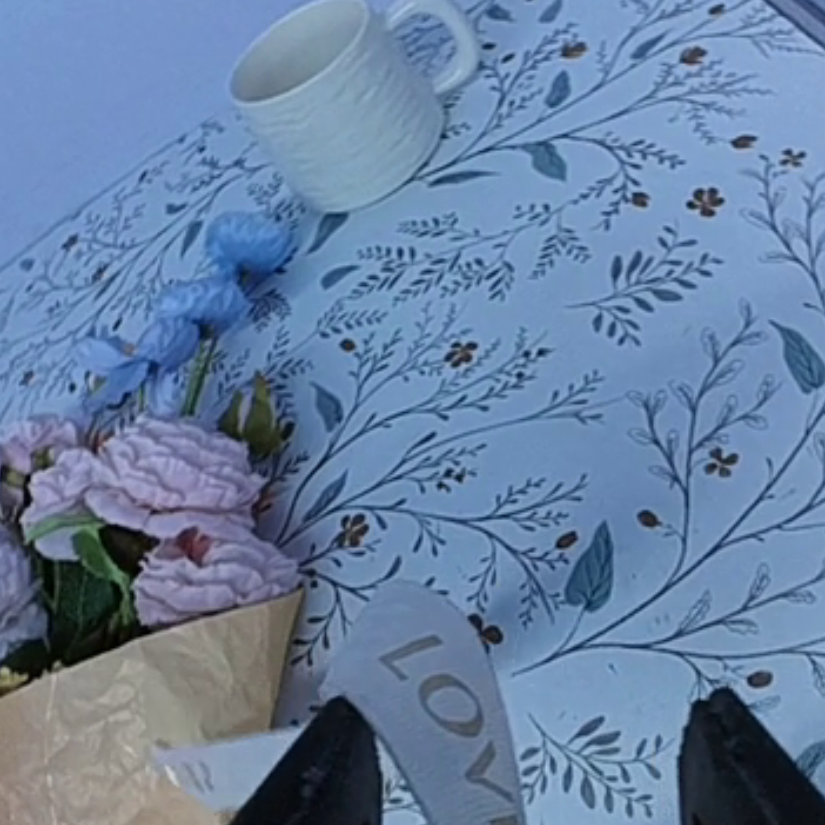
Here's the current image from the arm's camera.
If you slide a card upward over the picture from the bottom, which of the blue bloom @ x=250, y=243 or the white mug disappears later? the white mug
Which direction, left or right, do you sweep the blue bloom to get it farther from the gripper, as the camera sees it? left
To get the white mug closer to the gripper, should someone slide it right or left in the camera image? right
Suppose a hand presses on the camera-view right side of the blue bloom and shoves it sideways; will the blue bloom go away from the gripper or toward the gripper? away from the gripper
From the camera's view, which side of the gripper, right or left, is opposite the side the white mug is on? right
